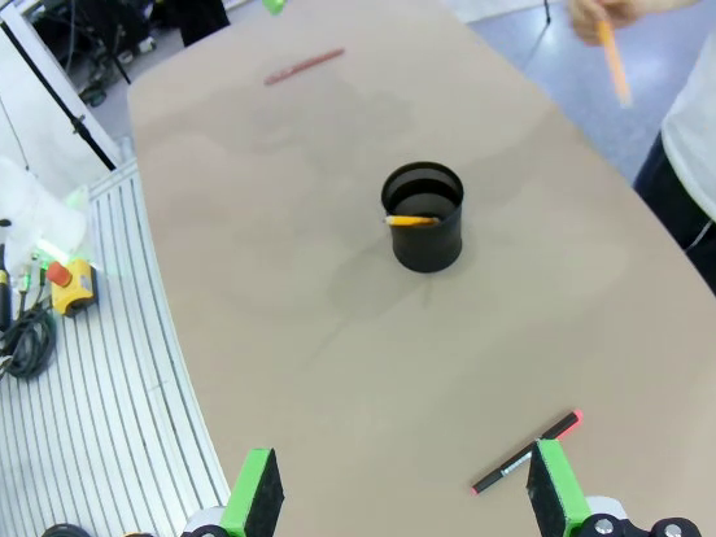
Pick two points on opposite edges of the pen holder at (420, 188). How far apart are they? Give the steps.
True size ≈ 12.1 cm
Edge pixels: (422, 162), (422, 271)
Size in the image = 271 - 162 = 109 px
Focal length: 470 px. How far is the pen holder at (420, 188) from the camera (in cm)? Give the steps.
Depth = focal length × true size / size in the image = 470 × 12.1 / 109 = 52.2 cm
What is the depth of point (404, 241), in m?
0.487
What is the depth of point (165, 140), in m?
0.674
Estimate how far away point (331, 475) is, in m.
0.463
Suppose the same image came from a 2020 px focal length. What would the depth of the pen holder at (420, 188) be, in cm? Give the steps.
Depth = focal length × true size / size in the image = 2020 × 12.1 / 109 = 224.2 cm
